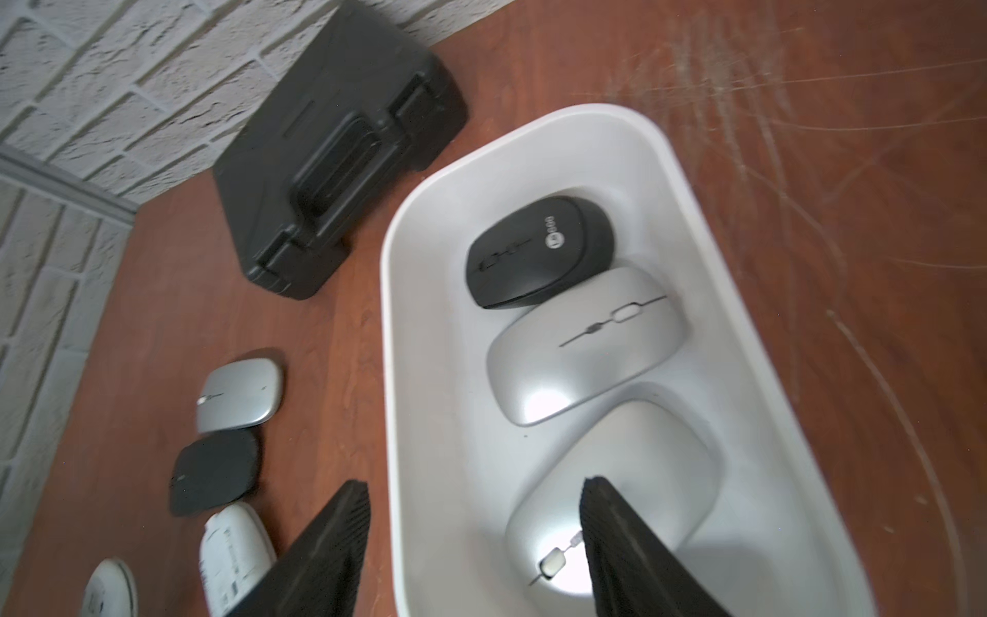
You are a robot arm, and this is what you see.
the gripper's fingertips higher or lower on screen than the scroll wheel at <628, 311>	lower
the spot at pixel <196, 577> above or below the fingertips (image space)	below
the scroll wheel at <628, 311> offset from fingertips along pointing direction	10cm
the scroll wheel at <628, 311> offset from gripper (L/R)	right by 8cm
